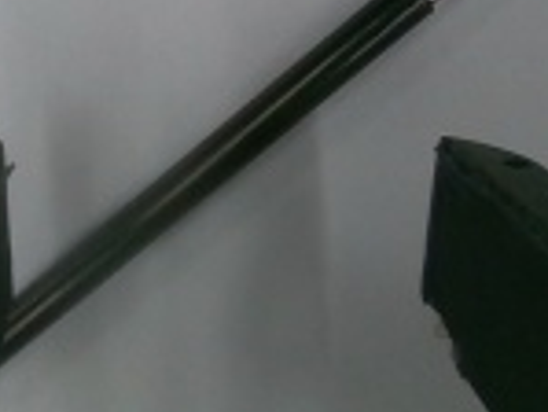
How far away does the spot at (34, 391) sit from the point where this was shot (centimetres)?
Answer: 13.3
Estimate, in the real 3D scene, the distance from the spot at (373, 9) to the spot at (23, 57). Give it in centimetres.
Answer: 5.6
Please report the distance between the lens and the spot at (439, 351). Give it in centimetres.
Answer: 13.9
